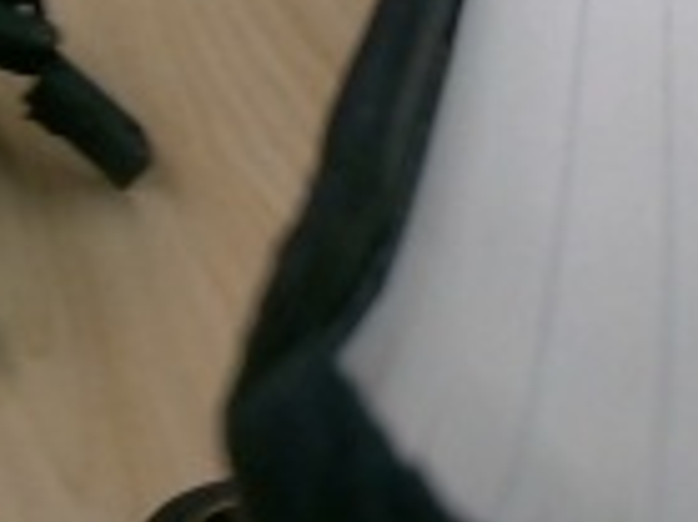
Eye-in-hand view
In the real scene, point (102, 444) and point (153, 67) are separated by sixteen centimetres, point to point.
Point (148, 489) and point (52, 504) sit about two centimetres from each other.
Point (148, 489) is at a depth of twenty-nine centimetres.
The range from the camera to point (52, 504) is twenty-nine centimetres.
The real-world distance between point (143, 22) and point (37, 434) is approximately eighteen centimetres.
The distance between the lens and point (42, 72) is thirty-six centimetres.
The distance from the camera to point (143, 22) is forty-three centimetres.
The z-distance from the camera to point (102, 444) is thirty centimetres.
